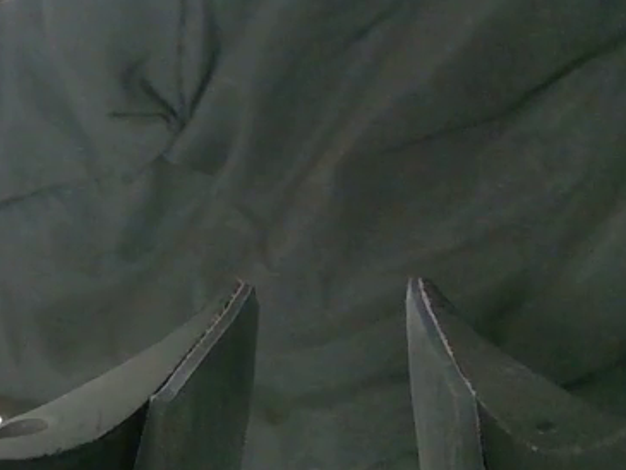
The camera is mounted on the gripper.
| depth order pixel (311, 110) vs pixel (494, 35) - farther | pixel (311, 110) |
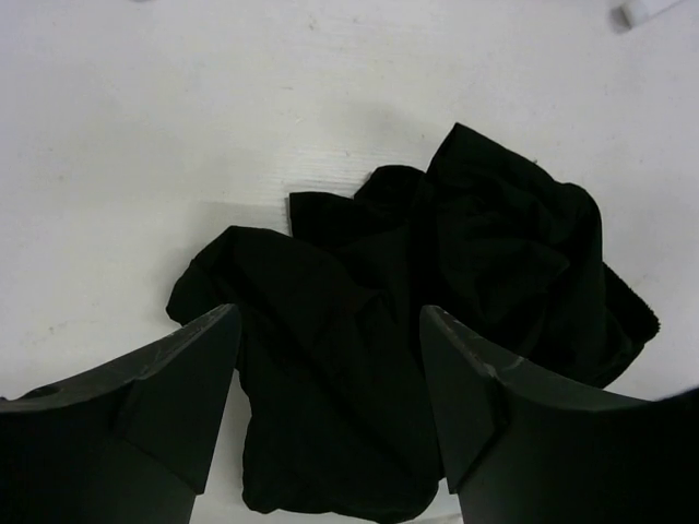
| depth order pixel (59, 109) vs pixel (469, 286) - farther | pixel (59, 109) |
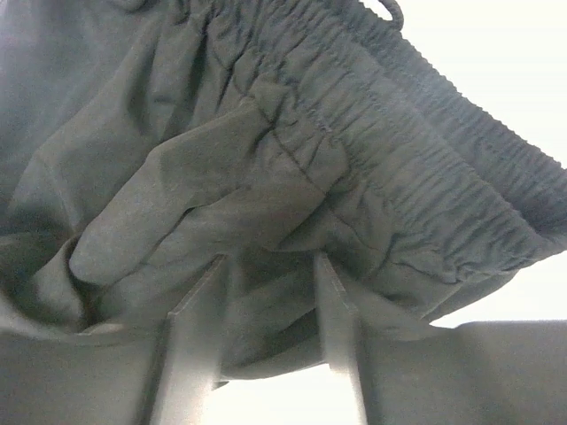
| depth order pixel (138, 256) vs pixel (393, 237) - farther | pixel (138, 256) |
